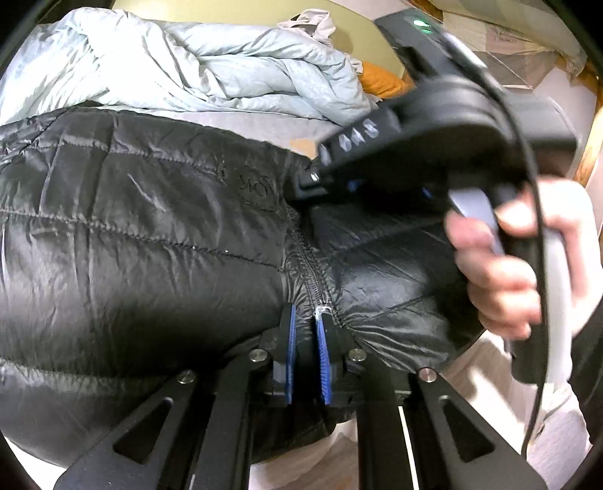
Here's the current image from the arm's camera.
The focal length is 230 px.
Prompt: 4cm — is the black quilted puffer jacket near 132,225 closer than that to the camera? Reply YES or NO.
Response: NO.

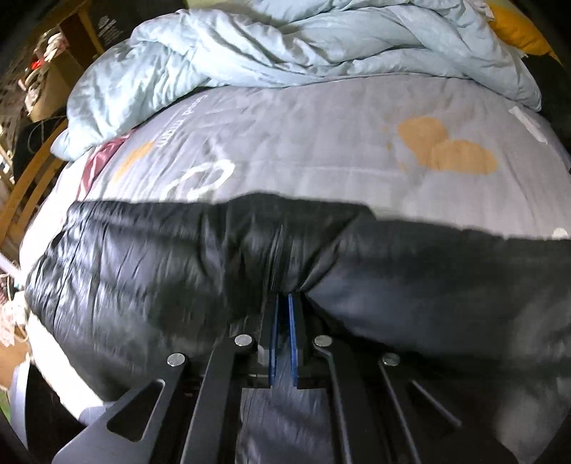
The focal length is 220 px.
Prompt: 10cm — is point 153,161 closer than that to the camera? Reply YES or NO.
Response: NO.

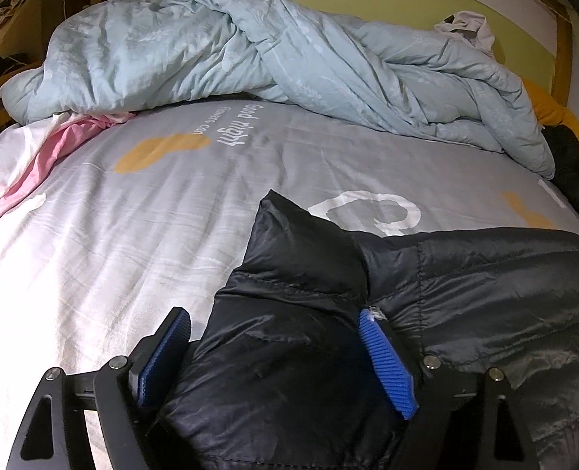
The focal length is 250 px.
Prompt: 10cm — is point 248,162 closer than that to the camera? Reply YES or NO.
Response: NO.

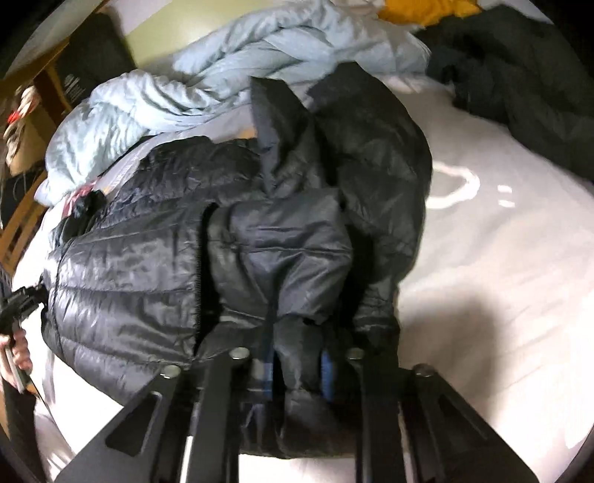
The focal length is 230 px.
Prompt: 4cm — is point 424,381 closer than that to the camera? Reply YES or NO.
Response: NO.

